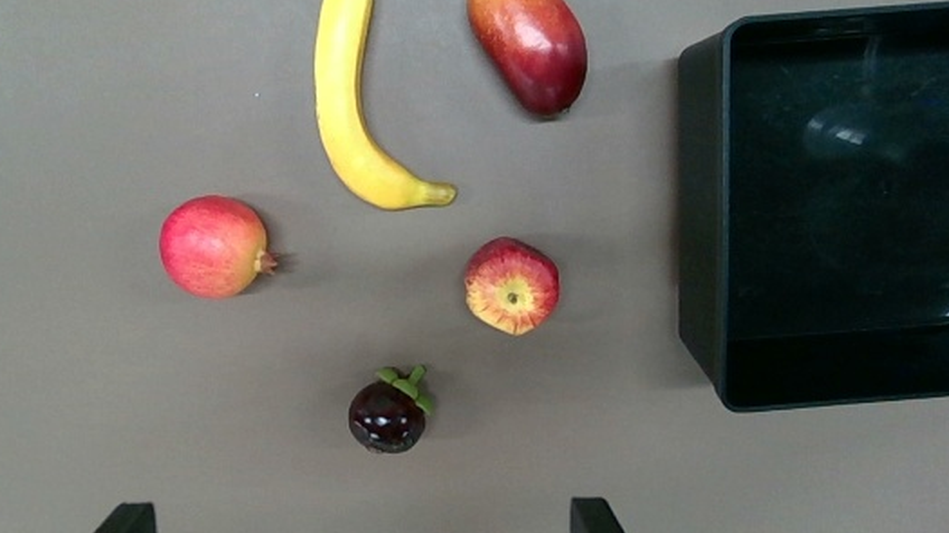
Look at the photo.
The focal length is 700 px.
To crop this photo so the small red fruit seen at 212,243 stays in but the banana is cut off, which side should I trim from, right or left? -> right
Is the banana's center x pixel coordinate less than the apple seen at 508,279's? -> yes
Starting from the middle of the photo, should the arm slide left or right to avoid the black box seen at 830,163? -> left
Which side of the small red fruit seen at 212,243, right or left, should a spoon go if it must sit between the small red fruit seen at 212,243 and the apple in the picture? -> right
